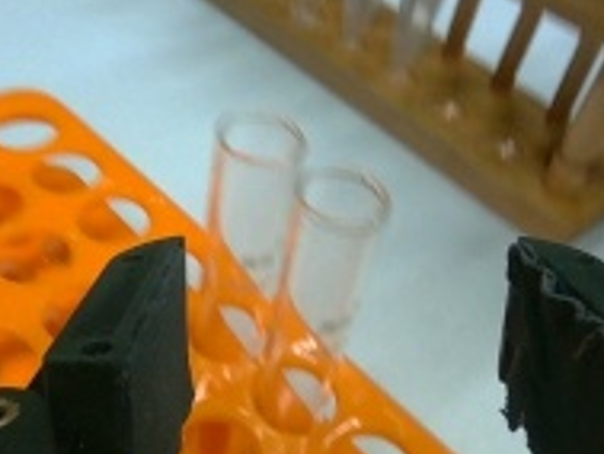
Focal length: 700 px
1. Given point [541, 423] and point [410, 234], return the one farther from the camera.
point [410, 234]
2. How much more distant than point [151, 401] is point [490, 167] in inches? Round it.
about 8 inches
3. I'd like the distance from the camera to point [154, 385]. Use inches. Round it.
about 3 inches
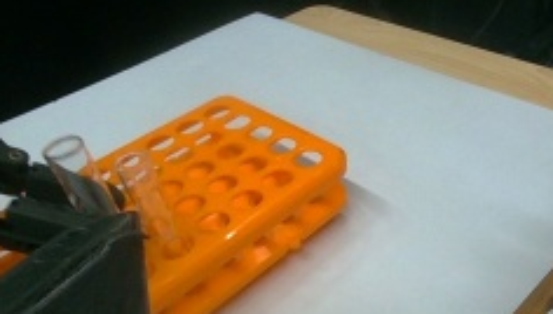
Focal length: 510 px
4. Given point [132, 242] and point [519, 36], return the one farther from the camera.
point [519, 36]
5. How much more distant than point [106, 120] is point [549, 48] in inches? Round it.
about 47 inches
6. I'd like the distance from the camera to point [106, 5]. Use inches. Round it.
about 44 inches
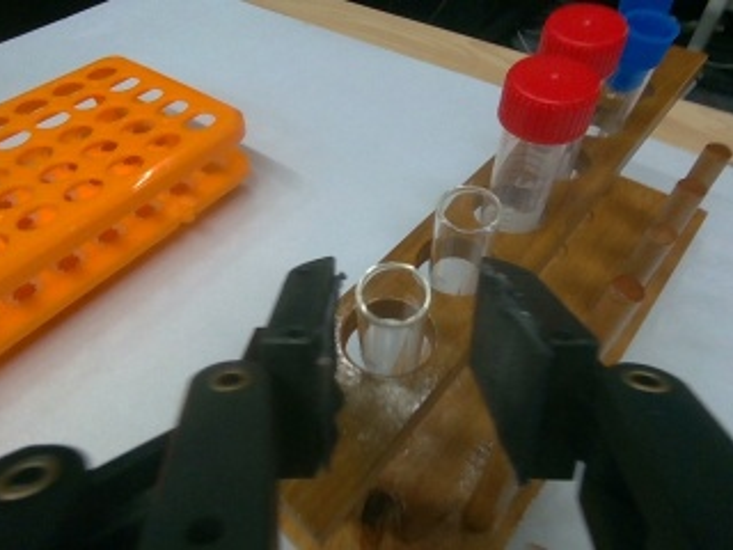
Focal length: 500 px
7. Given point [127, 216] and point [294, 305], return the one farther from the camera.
point [127, 216]
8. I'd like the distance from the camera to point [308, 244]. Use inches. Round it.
about 10 inches
